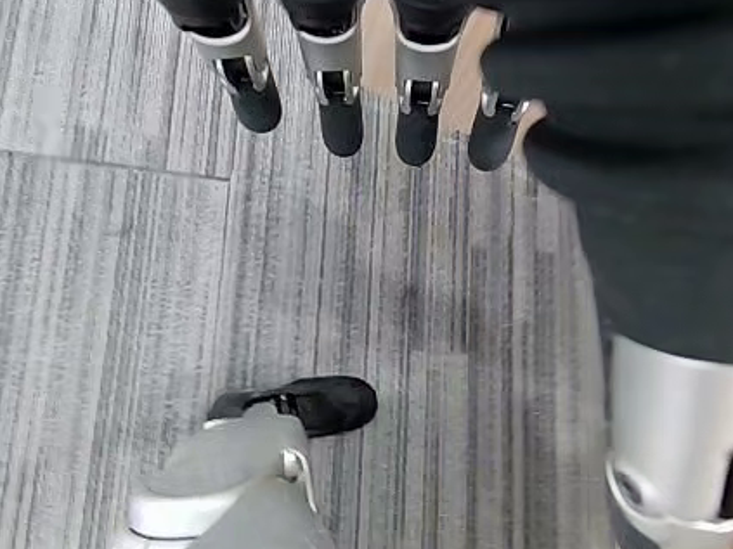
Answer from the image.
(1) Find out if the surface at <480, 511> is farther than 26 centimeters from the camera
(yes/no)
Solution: Yes
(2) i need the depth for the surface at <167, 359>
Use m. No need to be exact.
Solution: Relative to the camera, the surface at <167, 359> sits at a depth of 0.59 meters.
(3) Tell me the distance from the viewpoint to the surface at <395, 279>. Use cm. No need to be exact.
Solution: Relative to the camera, the surface at <395, 279> sits at a depth of 66 centimeters.
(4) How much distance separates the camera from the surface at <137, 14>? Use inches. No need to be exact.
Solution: The depth of the surface at <137, 14> is 25 inches.
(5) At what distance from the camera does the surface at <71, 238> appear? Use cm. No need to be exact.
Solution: The z-distance from the camera to the surface at <71, 238> is 59 centimeters.
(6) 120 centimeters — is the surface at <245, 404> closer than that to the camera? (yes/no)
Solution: Yes
